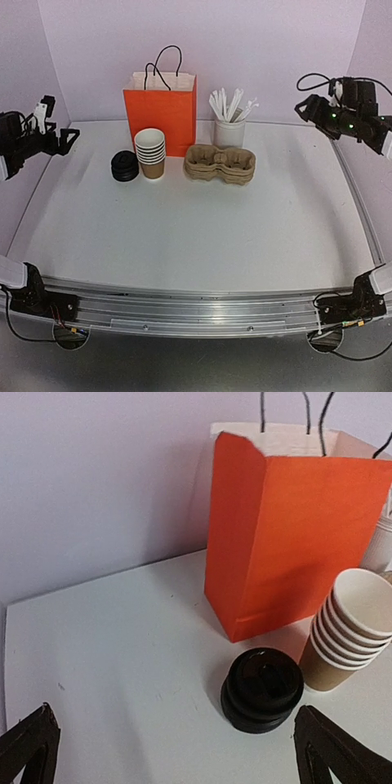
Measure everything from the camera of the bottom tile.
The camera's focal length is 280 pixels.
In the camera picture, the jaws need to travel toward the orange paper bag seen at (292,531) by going up.
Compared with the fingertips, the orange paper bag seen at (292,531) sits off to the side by 11.7 centimeters right.
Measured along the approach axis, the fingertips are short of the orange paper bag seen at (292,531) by 20.2 centimeters.
